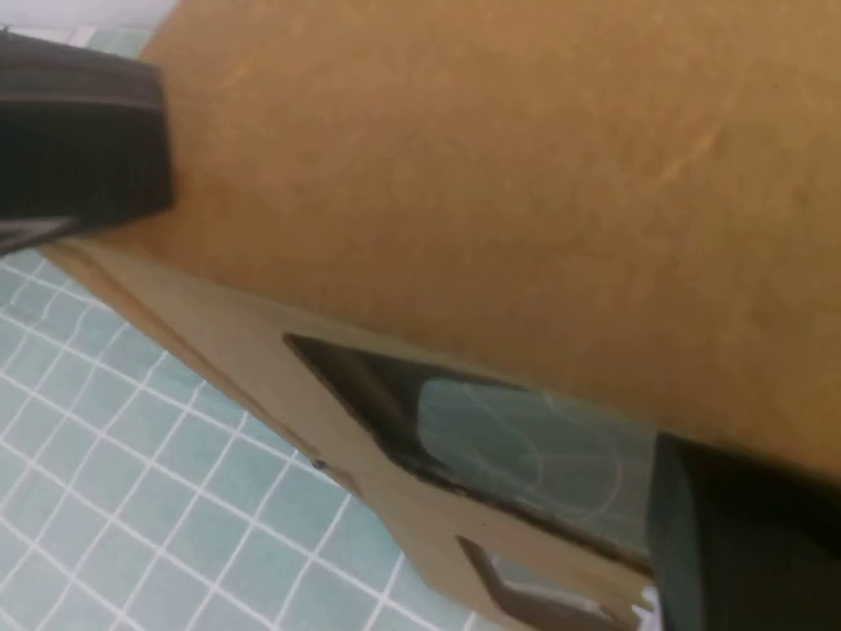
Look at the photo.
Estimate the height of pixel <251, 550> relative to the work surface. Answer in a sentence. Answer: Its height is 0.0cm.
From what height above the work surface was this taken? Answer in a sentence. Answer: It's 37.9cm up.
